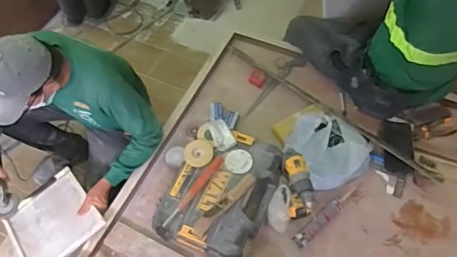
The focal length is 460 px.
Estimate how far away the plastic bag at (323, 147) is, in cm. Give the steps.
Edge pixels: (305, 114), (351, 179)
True span ≈ 28.7 cm
Span in pixels = √((351 − 305)² + (179 − 114)²) = 80 px
Distance from the camera = focal length × true span / span in pixels = 460 × 28.7 / 80 = 165.0 cm
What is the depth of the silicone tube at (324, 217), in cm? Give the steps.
Edge pixels: (296, 244), (356, 186)
True span ≈ 27.8 cm
Span in pixels = √((356 − 296)² + (244 − 186)²) = 83 px
Distance from the camera = focal length × true span / span in pixels = 460 × 27.8 / 83 = 154.1 cm
